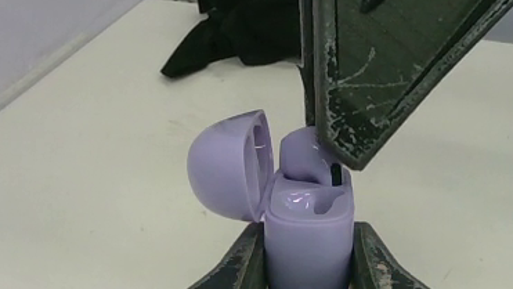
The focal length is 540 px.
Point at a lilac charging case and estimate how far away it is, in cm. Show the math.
Location: (304, 206)
Edge pixels: (224, 120), (347, 284)
Apparent size = √((347 − 224)² + (284 − 120)²) = 205 px
Actual size ≈ 4.6 cm
Depth = focal length × actual size / apparent size = 540 × 4.6 / 205 = 12.1 cm
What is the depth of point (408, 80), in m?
0.12
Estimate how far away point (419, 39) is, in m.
0.12
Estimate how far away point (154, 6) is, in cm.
84.8
